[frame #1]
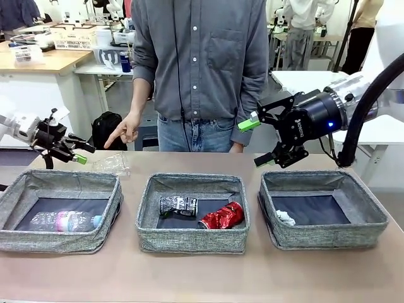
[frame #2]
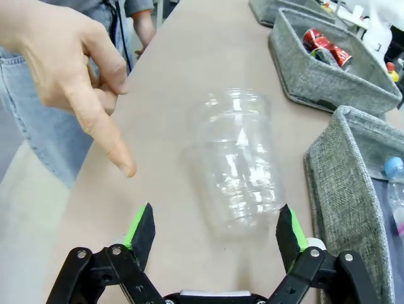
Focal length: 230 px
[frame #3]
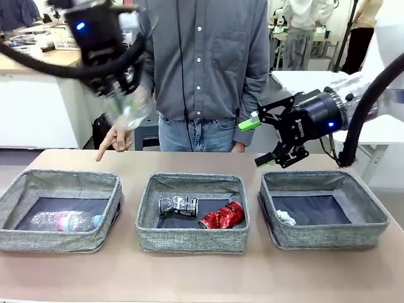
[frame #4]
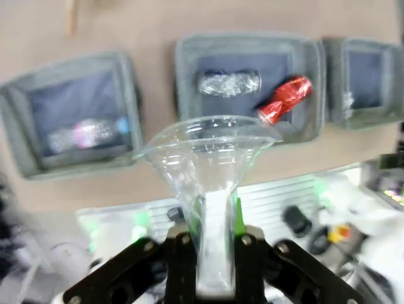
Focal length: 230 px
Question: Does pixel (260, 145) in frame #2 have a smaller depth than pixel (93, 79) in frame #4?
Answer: yes

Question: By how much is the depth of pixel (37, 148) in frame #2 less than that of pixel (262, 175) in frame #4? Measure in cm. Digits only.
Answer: 13.9

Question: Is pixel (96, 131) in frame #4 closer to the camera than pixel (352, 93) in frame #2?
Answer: no

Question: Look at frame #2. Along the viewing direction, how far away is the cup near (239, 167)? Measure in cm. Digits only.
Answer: 24.0

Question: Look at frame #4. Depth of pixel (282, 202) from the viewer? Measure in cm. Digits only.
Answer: 77.7

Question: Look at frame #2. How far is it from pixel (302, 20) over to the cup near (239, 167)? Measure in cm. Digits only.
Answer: 45.3

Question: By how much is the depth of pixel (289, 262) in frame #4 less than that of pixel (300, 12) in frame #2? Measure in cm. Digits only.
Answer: 40.1

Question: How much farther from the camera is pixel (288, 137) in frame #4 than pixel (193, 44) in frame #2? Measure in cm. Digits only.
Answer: 6.9

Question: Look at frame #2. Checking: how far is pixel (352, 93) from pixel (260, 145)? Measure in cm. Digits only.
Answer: 19.3

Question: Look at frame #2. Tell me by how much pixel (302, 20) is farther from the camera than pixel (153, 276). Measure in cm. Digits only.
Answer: 28.5

